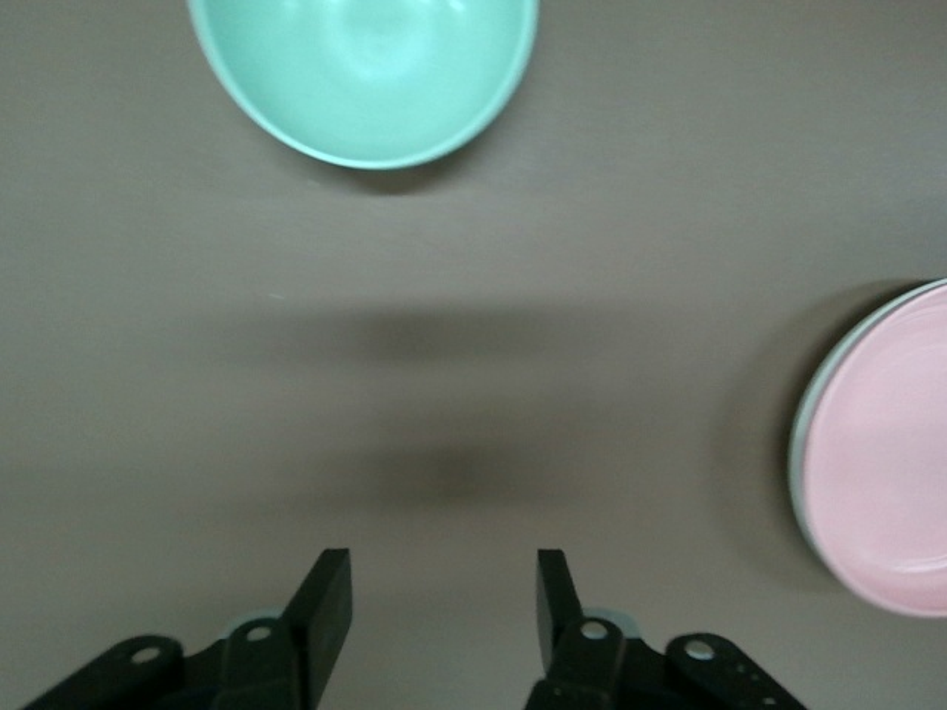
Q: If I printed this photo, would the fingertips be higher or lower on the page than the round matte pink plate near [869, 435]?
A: Lower
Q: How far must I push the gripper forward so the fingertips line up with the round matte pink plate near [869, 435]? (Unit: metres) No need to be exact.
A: About 0.17 m
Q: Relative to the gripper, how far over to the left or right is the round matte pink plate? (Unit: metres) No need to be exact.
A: 0.24 m right
